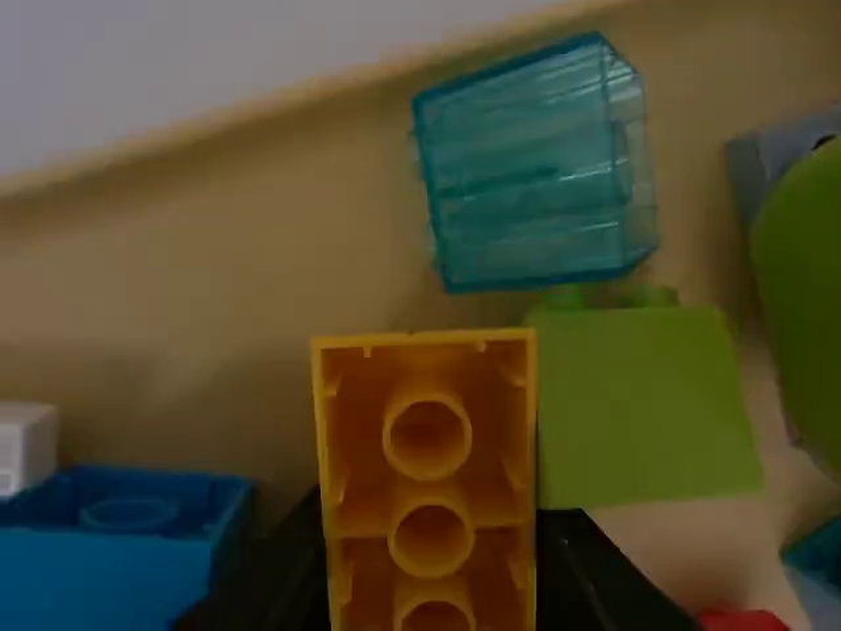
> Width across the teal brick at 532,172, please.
3.8 centimetres
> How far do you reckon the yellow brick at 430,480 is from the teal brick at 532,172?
4.9 centimetres
